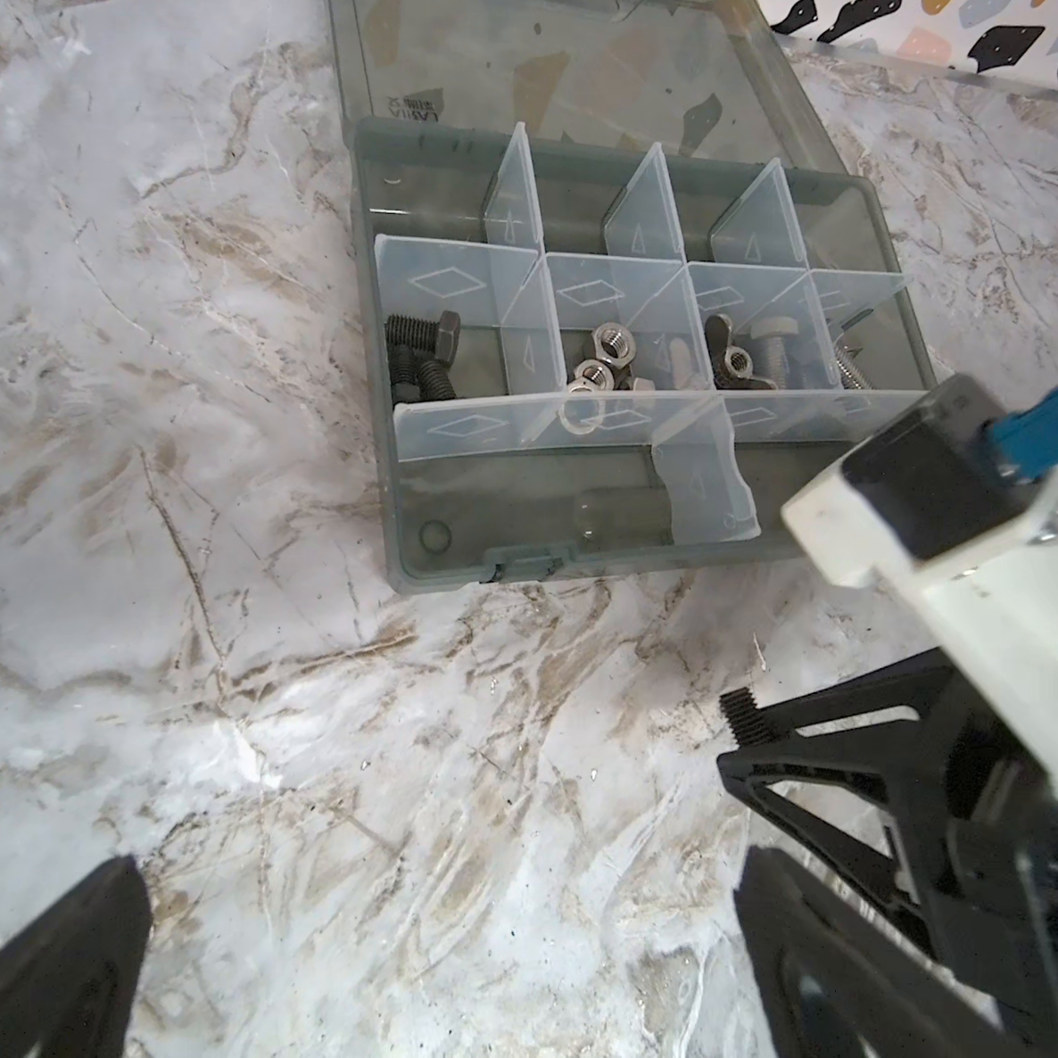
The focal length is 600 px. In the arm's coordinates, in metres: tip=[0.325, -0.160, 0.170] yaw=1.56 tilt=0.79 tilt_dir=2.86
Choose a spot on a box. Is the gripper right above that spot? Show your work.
Box: at (530, 553)
Going straight down, the gripper lands at: (345, 792)
Error right in the picture ≈ 0.062 m
Error up in the picture ≈ 0.083 m
Picture right, in the arm's axes = (cos(yaw), sin(yaw)) = (cos(1.56), sin(1.56)) = (0.011, 1.000)
Picture up, in the arm's axes = (-sin(yaw), cos(yaw)) = (-1.000, 0.011)
Move = error right · picture right + error up · picture up = 0.062 · (0.011, 1.000) + 0.083 · (-1.000, 0.011) = (-0.082, 0.063) m
New position = tip + move = (0.325, -0.160) + (-0.082, 0.063) = (0.243, -0.097) m
Distance to move = √((-0.082)² + 0.063²) = 0.103 m
Lined up (within 0.02 m)? 0.103 ≥ 0.02, so no
